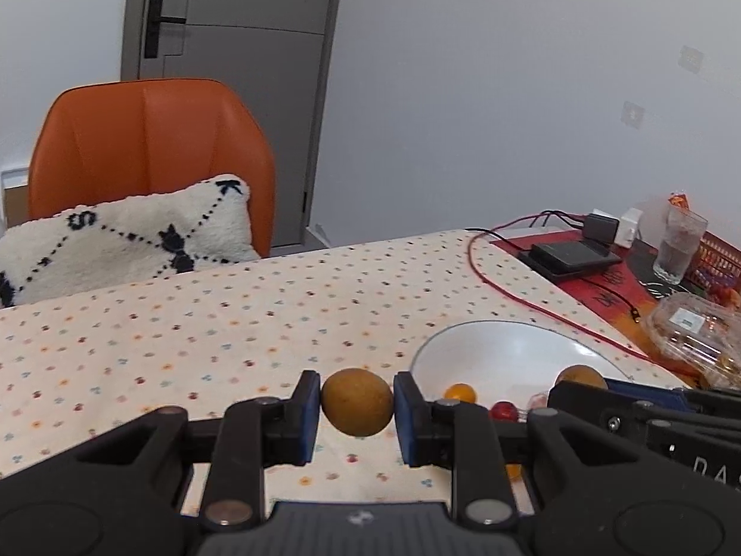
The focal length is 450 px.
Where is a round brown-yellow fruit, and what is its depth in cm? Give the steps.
Position in the image: (356, 396)
Edges: (357, 368), (357, 436)
Size in pixels = 436 - 368 = 68 px
Physical size ≈ 2.1 cm
Distance = focal length * physical size / size in pixels = 450 * 2.1 / 68 = 13.9 cm
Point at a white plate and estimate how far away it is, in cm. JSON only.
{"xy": [508, 361], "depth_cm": 37.0}
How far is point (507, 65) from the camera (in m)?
1.10
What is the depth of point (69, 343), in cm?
32.1
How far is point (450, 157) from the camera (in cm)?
134.6
